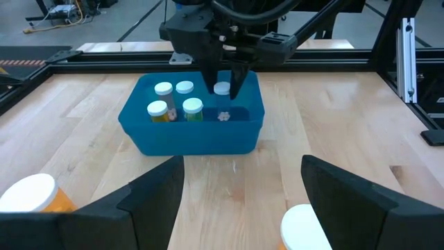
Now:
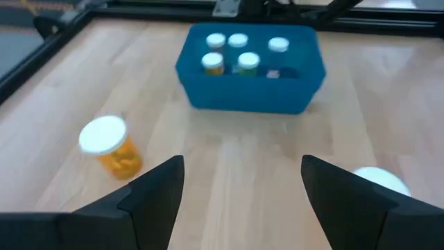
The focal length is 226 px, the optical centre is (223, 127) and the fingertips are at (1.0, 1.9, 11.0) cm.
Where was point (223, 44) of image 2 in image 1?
[170, 91]
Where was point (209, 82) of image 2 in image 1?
[155, 129]
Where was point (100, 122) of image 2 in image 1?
[27, 180]
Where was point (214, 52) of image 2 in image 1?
[159, 100]
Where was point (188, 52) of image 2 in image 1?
[134, 102]
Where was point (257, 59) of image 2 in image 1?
[200, 104]
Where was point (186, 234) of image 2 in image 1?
out of view
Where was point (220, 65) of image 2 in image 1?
[165, 112]
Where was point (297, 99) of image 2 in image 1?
[244, 139]
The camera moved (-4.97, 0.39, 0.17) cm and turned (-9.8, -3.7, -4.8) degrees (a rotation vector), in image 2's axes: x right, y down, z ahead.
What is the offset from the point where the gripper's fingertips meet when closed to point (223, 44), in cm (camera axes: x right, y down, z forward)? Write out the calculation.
Match in image 1: (170, 91)
Lens distortion: small
Without the rotation = (170, 91) rotated by (9.8, 3.7, 4.8) degrees = (188, 47)
Parallax in x = 188 - 223 = -35 px
Pixels from centre = 188 - 223 = -35 px
Depth = (focal length * move right - pixels from centre * move ahead) / parallax = (226 * (-4.97) - (-35) * 0.17) / (-35) = (-1123.22 - (-5.95)) / (-35) = -1117.27 / (-35) = 31.9 cm
Right of the camera = (x - centre x) * depth / focal length = (223 - 223) * 31.9 / 226 = 0.0 cm
Down from the camera = (y - centre y) * depth / focal length = (44 - 127) * 31.9 / 226 = -11.7 cm
Offset = (right, down, depth) - fingertips = (0.0, -11.7, 31.9) - (1.0, 1.9, 11.0) = (-1.0, -13.6, 20.9) cm
Is that point where the fingertips would close? no
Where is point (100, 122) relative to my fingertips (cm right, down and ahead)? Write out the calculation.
Match in image 1: (27, 180)
Lens distortion: small
Without the rotation = (27, 180) rotated by (9.8, 3.7, 4.8) degrees = (53, 124)
Parallax in x = 53 - 100 = -47 px
Pixels from centre = 53 - 223 = -170 px
Depth = (focal length * move right - pixels from centre * move ahead) / parallax = (226 * (-4.97) - (-170) * 0.17) / (-47) = (-1123.22 - (-28.9)) / (-47) = -1094.32 / (-47) = 23.3 cm
Right of the camera ~ -12.9 cm
Down from the camera ~ -0.5 cm
Offset = (right, down, depth) - fingertips = (-12.9, -0.5, 23.3) - (1.0, 1.9, 11.0) = (-13.9, -2.4, 12.3) cm
Is that point where the fingertips would close? no
